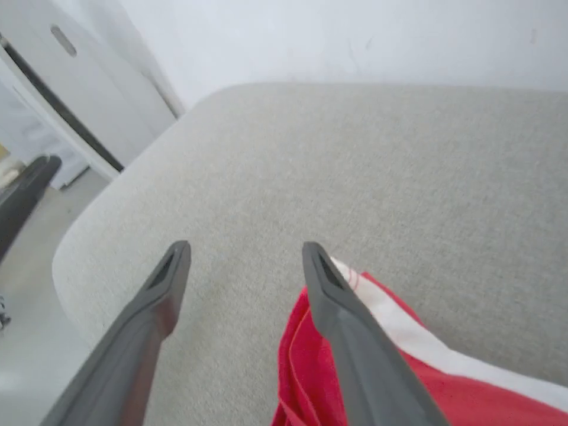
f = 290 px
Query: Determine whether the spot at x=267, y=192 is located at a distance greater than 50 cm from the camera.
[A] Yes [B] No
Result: [B]
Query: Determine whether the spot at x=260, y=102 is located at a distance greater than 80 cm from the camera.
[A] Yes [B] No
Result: [B]
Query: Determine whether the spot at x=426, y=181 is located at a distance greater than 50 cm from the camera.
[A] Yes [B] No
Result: [B]
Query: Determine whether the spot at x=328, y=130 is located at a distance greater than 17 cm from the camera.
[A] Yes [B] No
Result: [A]
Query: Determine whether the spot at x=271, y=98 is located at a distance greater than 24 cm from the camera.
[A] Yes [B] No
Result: [A]
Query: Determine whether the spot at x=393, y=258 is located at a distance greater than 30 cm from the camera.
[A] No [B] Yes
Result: [A]
